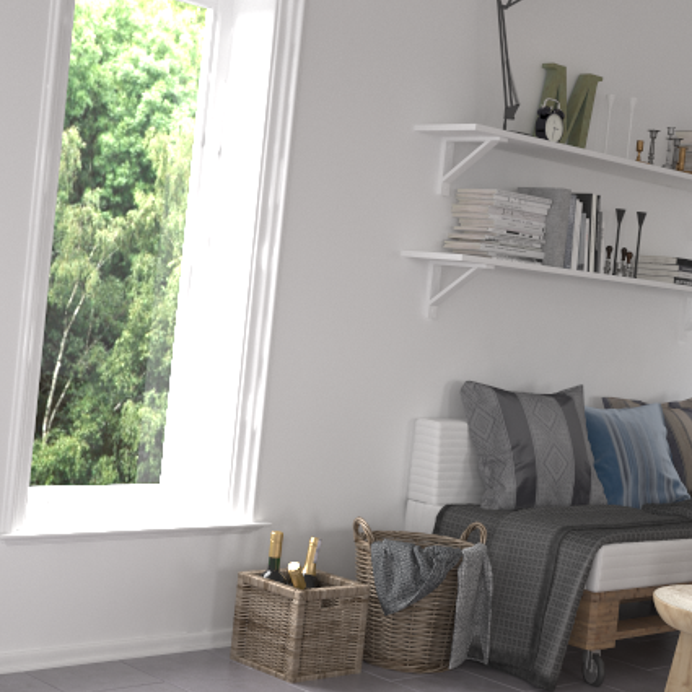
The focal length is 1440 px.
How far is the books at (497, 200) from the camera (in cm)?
489.2
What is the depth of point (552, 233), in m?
4.967
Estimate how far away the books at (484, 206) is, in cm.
489.4
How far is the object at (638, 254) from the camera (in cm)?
541.9
